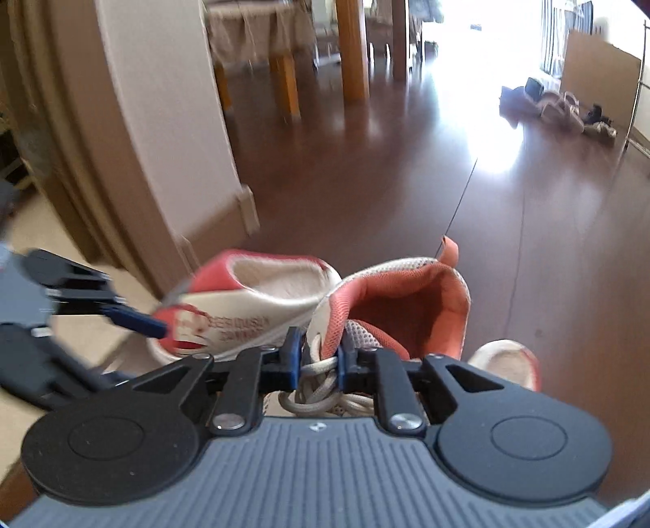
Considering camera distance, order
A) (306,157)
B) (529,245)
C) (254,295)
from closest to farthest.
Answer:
1. (254,295)
2. (529,245)
3. (306,157)

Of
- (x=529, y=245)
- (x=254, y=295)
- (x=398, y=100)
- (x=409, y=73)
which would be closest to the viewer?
(x=254, y=295)

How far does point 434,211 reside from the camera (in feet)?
1.68

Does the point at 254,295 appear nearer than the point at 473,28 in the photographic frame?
Yes

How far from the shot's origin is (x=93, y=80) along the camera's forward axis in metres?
0.21

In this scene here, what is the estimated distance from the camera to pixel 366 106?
0.96 meters

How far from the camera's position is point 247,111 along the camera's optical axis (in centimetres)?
101.8

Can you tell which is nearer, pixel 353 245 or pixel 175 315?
pixel 175 315

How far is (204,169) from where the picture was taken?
41.4 cm

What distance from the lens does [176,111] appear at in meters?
0.33

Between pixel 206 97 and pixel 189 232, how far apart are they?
202mm

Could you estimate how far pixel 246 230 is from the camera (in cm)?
51.6

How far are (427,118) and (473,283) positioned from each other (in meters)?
0.70

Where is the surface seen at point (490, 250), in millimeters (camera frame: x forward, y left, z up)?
(432, -278, 27)

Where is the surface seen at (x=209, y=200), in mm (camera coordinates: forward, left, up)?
(441, 168, 104)

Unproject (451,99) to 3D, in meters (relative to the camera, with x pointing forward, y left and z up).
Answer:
(1.045, -0.561, 0.704)

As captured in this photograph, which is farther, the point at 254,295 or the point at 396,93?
the point at 396,93

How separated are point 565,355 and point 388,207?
38.3 cm

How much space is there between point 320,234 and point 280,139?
1.420 feet

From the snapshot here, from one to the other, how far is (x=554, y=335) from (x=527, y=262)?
0.457ft

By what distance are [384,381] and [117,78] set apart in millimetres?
379

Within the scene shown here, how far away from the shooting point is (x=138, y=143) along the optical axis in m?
0.30

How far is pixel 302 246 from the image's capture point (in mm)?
473
